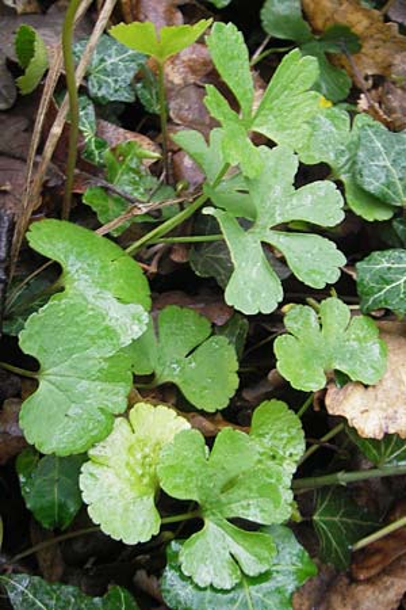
dist the thin green stem at (173, 218) to the plant stem at (164, 118): 3.1 centimetres
camera range to the plant stem at (164, 118): 31.0 centimetres
the thin green stem at (173, 218) camera range: 29.5 centimetres
3D dist point (179, 330) to the glossy dark green leaf at (50, 487): 4.9 centimetres
nearest to cam (point (269, 45)|point (179, 330)): point (179, 330)
camera depth of the glossy dark green leaf at (50, 487): 27.4 centimetres
point (99, 334) distance from viewpoint: 26.3 centimetres
